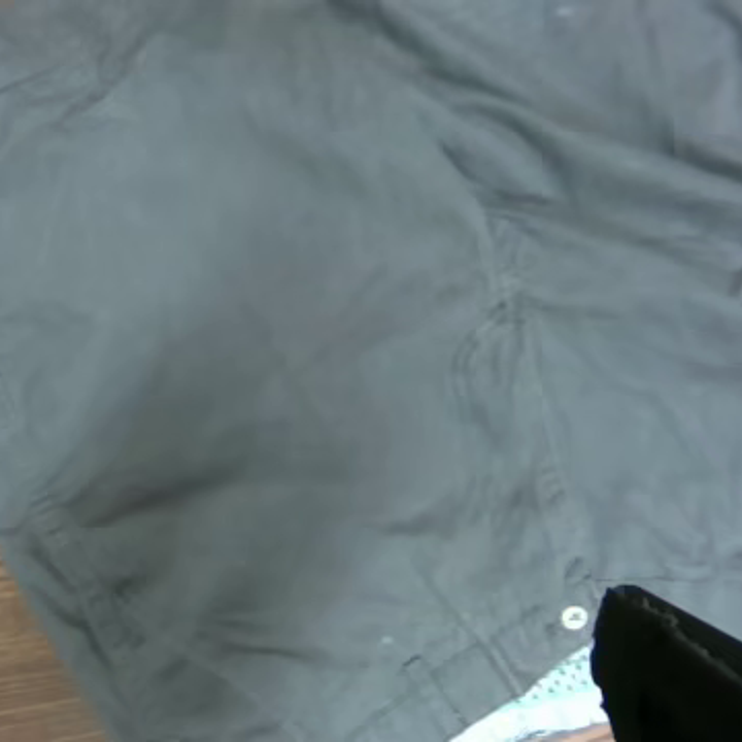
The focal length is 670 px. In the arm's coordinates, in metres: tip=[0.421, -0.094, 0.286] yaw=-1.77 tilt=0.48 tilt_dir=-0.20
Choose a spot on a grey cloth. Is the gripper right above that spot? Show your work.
Grey cloth: at (427, 332)
Going straight down, the gripper lands at: (277, 445)
Error right in the image ≈ 0.087 m
Error up in the image ≈ 0.066 m
Image right, in the arm's axes = (cos(yaw), sin(yaw)) = (cos(-1.77), sin(-1.77)) = (-0.198, -0.980)
Image up, in the arm's axes = (-sin(yaw), cos(yaw)) = (0.980, -0.198)
Move = error right × image right + error up × image up = 0.087 × (-0.198, -0.980) + 0.066 × (0.980, -0.198) = (0.047, -0.098) m
New position = tip + move = (0.421, -0.094) + (0.047, -0.098) = (0.468, -0.192) m
Distance to move = √(0.047² + (-0.098)²) = 0.109 m
Lined up (within 0.02 m)? 0.109 ≥ 0.02, so no
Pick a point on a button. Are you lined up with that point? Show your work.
Button: at (574, 615)
Going straight down, the gripper lands at: (277, 445)
Error right in the image ≈ 0.175 m
Error up in the image ≈ -0.097 m
Image right, in the arm's axes = (cos(yaw), sin(yaw)) = (cos(-1.77), sin(-1.77)) = (-0.198, -0.980)
Image up, in the arm's axes = (-sin(yaw), cos(yaw)) = (0.980, -0.198)
Move = error right × image right + error up × image up = 0.175 × (-0.198, -0.980) + (-0.097) × (0.980, -0.198) = (-0.130, -0.152) m
New position = tip + move = (0.421, -0.094) + (-0.130, -0.152) = (0.291, -0.246) m
Distance to move = √((-0.130)² + (-0.152)²) = 0.200 m
Lined up (within 0.02 m)? 0.200 ≥ 0.02, so no
